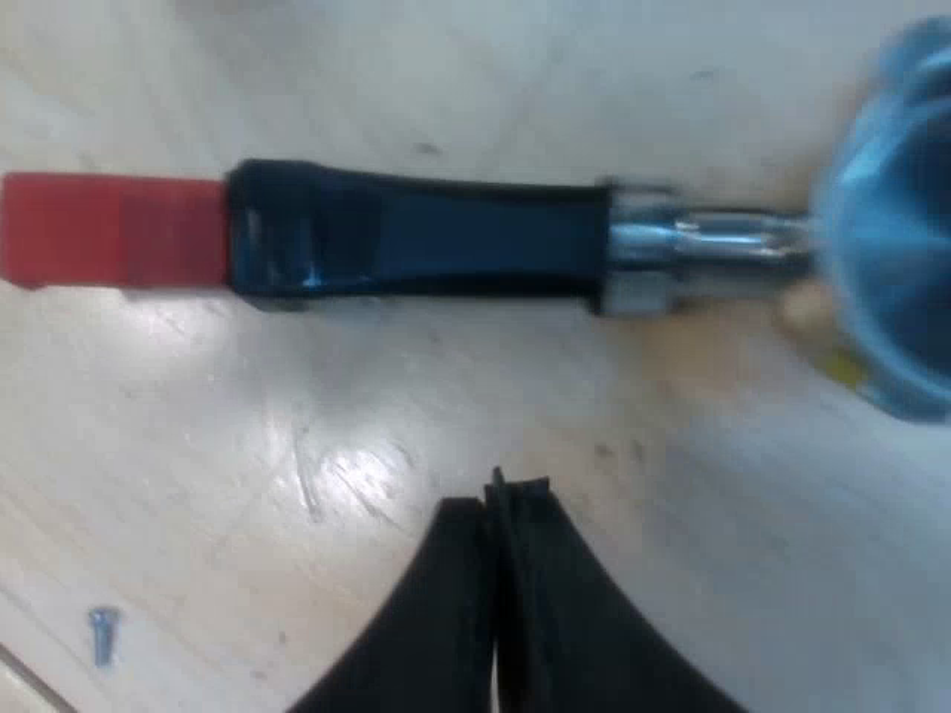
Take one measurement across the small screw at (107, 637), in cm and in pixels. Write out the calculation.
True size ≈ 1.2 cm
Opposite edges: (102, 606), (111, 661)
Size in pixels = √((111 − 102)² + (661 − 606)²) = 56 px
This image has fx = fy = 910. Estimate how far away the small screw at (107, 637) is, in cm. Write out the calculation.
Distance = focal length × true size ÷ size in pixels = 910 × 1.2 ÷ 56 = 19.5 cm
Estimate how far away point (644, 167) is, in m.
0.181
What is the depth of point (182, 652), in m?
0.200
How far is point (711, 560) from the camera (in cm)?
18.2
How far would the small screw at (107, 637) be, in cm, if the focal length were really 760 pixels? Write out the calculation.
Distance = focal length × true size ÷ size in pixels = 760 × 1.2 ÷ 56 = 16.3 cm
